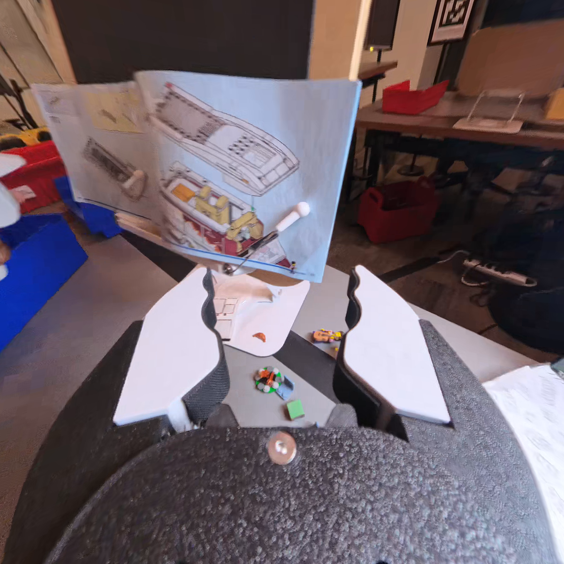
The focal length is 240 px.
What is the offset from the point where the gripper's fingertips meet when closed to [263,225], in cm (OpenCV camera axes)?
(-1.4, -3.5, 3.8)

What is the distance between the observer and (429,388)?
6.5cm

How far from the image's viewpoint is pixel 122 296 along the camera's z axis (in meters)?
0.429

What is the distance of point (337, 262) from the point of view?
5.036ft

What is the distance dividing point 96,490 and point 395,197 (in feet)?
6.382

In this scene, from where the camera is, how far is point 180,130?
0.168 metres

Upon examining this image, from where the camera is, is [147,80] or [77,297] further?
[77,297]

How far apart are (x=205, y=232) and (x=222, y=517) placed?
18.5 cm

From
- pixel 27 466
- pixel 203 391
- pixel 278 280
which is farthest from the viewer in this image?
pixel 27 466

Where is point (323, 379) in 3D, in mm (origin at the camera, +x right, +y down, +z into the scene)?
(52, 122, 295)

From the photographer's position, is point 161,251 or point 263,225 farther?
point 161,251

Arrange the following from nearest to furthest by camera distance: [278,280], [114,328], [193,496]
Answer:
1. [193,496]
2. [278,280]
3. [114,328]

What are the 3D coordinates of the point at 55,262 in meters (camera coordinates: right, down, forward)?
(-0.422, -0.036, 0.440)

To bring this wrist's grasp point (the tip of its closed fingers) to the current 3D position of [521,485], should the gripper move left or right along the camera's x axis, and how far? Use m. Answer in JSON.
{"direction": "right", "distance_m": 0.049}

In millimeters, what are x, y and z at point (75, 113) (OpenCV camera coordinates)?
(-222, -181, 254)

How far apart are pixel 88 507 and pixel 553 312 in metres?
1.620

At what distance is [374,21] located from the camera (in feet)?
5.457

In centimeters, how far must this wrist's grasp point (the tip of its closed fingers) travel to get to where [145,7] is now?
21.0

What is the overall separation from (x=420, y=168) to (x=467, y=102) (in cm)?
115.1

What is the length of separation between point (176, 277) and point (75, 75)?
0.293 meters

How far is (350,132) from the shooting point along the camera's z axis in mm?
136

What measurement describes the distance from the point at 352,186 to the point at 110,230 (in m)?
2.130

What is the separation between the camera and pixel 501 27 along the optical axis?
0.839 m

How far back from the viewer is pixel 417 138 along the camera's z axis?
1208mm

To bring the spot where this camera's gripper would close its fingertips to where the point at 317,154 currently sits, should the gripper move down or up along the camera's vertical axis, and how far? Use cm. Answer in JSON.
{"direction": "up", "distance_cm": 7.1}

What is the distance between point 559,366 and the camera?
0.778 ft

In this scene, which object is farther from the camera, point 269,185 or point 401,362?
point 269,185
